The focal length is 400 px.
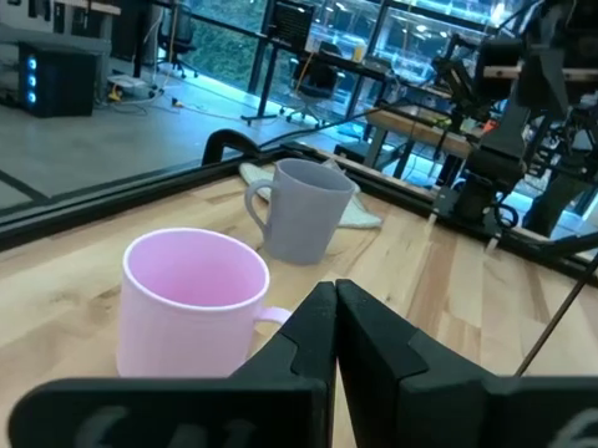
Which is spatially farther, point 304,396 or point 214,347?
point 214,347

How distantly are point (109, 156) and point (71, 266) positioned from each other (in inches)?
99.24

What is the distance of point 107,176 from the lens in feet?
7.737

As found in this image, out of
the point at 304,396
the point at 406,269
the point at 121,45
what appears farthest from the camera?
the point at 121,45

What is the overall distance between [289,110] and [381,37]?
1228 millimetres

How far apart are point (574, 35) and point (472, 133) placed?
169.0cm

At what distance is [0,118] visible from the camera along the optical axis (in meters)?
2.649

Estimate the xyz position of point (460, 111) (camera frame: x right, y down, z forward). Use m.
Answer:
(0.808, -0.566, 2.029)

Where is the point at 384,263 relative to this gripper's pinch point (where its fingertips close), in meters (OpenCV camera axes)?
(0.100, 0.030, 0.410)

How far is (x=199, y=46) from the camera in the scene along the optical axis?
4.855m

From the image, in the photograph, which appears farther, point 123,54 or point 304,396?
point 123,54

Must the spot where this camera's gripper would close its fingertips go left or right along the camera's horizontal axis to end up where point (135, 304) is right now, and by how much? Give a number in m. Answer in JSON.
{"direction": "left", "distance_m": 0.096}

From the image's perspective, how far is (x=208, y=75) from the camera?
4.947 meters

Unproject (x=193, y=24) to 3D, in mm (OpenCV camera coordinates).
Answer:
(-1254, -2379, 4788)

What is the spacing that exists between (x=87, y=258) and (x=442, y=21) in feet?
13.466

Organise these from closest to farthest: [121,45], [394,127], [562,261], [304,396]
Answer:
[304,396] → [562,261] → [394,127] → [121,45]

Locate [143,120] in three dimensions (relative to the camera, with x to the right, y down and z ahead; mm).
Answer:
(-1323, -887, 3427)

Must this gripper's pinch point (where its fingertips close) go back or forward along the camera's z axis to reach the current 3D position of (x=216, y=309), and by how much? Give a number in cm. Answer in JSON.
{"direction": "forward", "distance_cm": 9.9}

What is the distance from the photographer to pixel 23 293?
0.992ft

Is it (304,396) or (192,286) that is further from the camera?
(192,286)

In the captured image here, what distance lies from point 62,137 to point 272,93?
95.58 inches

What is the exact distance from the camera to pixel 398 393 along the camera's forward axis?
58mm

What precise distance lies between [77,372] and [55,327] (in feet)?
0.150

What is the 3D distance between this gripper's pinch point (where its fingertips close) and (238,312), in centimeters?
11.9

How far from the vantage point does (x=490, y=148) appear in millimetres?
654

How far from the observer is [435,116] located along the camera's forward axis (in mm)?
2181

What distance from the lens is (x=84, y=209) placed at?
1.341 feet
